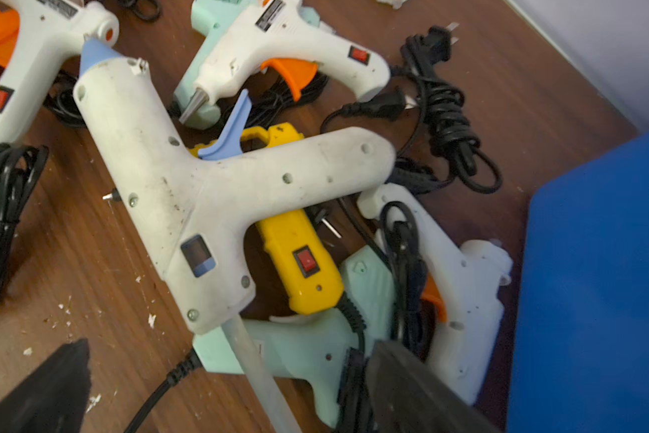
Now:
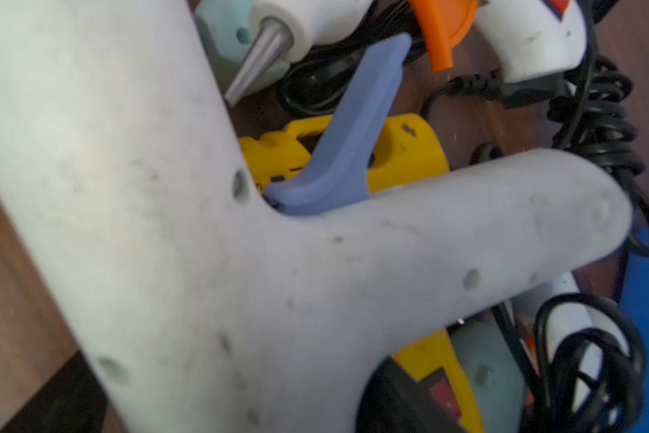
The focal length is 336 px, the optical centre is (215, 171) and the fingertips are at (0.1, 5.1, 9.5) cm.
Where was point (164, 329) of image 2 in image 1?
[145, 175]
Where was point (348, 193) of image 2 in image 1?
[230, 152]
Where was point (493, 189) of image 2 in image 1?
[299, 143]
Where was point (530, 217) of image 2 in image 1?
[319, 151]
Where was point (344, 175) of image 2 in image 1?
[224, 143]
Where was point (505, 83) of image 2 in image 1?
[364, 103]
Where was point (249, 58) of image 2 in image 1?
[189, 105]
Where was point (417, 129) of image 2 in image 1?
[284, 128]
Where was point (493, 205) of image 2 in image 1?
[298, 148]
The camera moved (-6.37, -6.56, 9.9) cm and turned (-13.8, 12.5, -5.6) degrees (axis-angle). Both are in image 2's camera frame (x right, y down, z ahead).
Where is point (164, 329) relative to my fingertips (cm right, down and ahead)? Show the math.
Same point in image 1: (145, 175)
Lens distortion: small
With the camera's turn undone = (145, 175) rotated by (13.8, -12.5, 5.6) degrees = (64, 78)
Disparity in y = 78 − 329 = -251 px
Pixels from centre = 78 − 171 = -93 px
Depth = (focal length × move down − pixels from centre × move ahead) / disparity = (336 × (-6.56) − (-93) × 9.9) / (-251) = (-2204.16 − (-920.7)) / (-251) = -1283.46 / (-251) = 5.1 cm
Right of the camera ≈ -0.8 cm
Down from the camera ≈ 2.2 cm
Offset = (right, down, depth) − fingertips = (-0.8, 2.2, 5.1) − (0.1, 5.1, 9.5) = (-0.9, -2.9, -4.4) cm
Between the fingers? no
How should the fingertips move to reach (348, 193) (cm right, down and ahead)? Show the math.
Same point in image 1: (230, 152)
Lens distortion: small
With the camera's turn undone = (230, 152) rotated by (13.8, -12.5, 5.6) degrees = (161, 65)
Disparity in x = 161 − 348 = -187 px
Pixels from centre = 161 − 215 = -54 px
Depth = (focal length × move right − pixels from centre × move ahead) / disparity = (336 × (-6.37) − (-54) × 9.9) / (-187) = (-2140.32 − (-534.6)) / (-187) = -1605.72 / (-187) = 8.6 cm
Right of the camera = (x − centre x) × depth / focal length = (348 − 215) × 8.6 / 336 = 3.4 cm
Down from the camera = (y − centre y) × depth / focal length = (193 − 171) × 8.6 / 336 = 0.6 cm
Offset = (right, down, depth) − fingertips = (3.4, 0.6, 8.6) − (0.1, 5.1, 9.5) = (3.3, -4.5, -0.9) cm
Between the fingers? no
